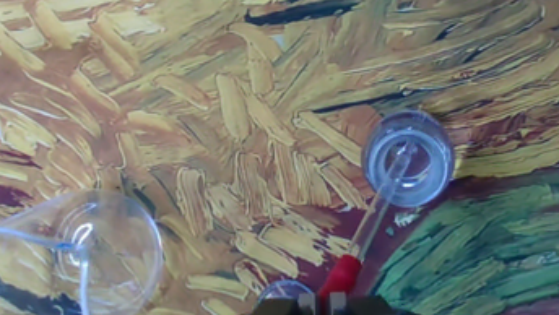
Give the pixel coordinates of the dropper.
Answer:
[355,255]

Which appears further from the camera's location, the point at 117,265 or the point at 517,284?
the point at 117,265

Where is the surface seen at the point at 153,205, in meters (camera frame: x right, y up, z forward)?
(-0.072, -0.027, 0.433)

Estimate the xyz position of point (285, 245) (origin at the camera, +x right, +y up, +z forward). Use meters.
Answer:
(0.003, -0.050, 0.422)

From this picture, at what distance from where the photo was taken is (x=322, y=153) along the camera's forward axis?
410mm

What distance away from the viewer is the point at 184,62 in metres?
0.42

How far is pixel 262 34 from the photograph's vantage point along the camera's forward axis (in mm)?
407

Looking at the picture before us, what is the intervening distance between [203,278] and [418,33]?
0.19 metres

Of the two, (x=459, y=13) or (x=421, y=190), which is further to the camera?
(x=459, y=13)

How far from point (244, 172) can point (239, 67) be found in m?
0.06

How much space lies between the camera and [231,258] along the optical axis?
0.43 m

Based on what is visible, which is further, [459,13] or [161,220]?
[161,220]

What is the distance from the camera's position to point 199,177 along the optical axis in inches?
16.77

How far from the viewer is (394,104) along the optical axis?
0.40 m

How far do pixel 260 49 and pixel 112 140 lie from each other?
101 millimetres

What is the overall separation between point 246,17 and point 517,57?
0.493 feet

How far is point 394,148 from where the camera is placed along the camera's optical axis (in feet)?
1.10

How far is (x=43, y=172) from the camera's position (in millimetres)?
443
